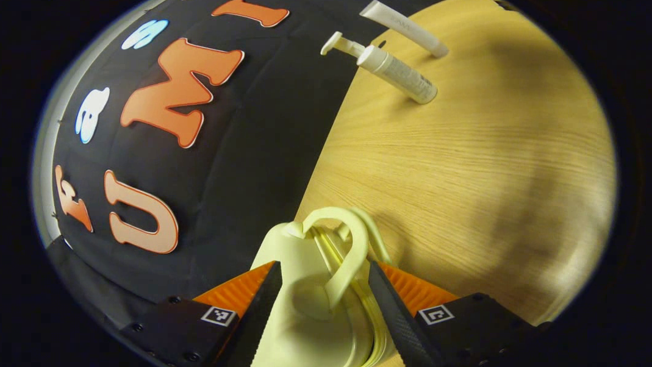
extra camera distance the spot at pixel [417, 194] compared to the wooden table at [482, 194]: 0.09 m
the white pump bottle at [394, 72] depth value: 0.22 m
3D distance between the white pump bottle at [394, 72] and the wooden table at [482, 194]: 0.21 m
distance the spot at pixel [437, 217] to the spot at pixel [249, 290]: 0.20 m
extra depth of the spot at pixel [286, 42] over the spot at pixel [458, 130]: 0.32 m
